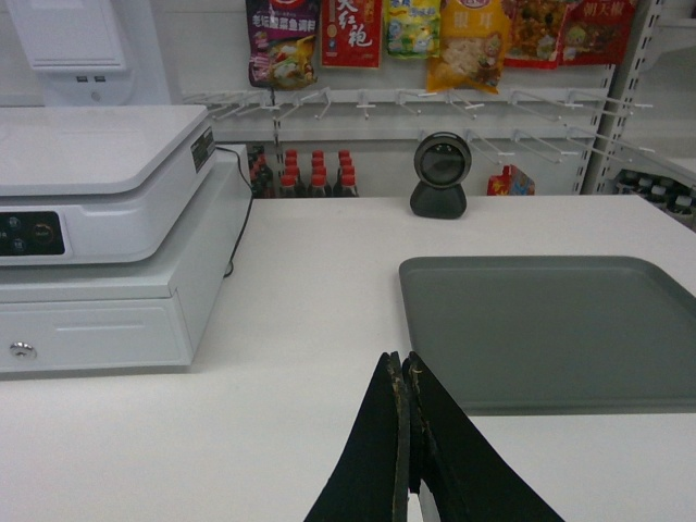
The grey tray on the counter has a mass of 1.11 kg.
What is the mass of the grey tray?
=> The grey tray has a mass of 1.11 kg.
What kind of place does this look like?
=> A shop checkout counter
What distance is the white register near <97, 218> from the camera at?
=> 350 mm
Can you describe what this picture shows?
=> A dark gripper reaches over a white counter with a grey tray, a small black device on a stand and a white checkout machine, with snack packets and red-capped bottles on shelves behind.
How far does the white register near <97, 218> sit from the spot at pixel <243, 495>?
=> 245 mm
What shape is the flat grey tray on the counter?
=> Rectangle with rounded corners
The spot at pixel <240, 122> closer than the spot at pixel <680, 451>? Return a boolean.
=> False
